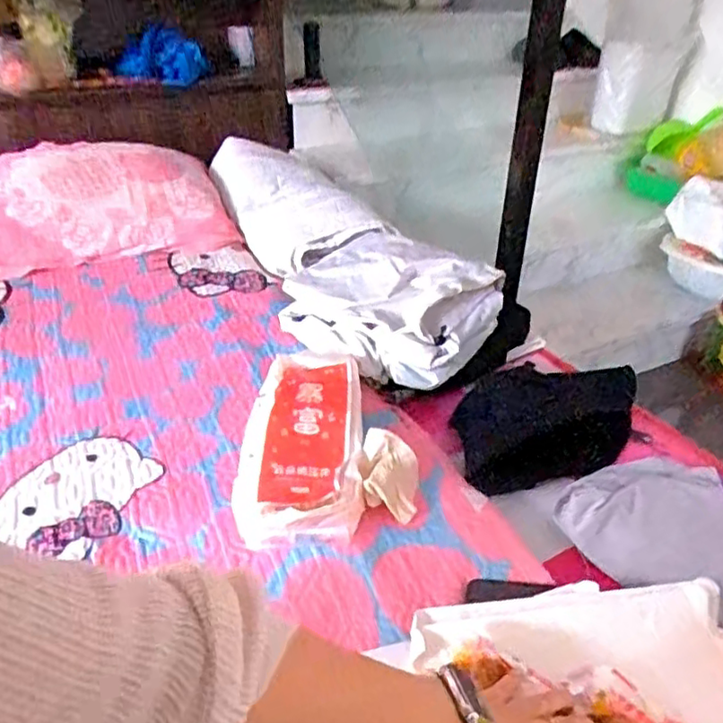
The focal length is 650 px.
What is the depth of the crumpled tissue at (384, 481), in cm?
76.6
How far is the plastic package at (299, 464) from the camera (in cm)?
81.7
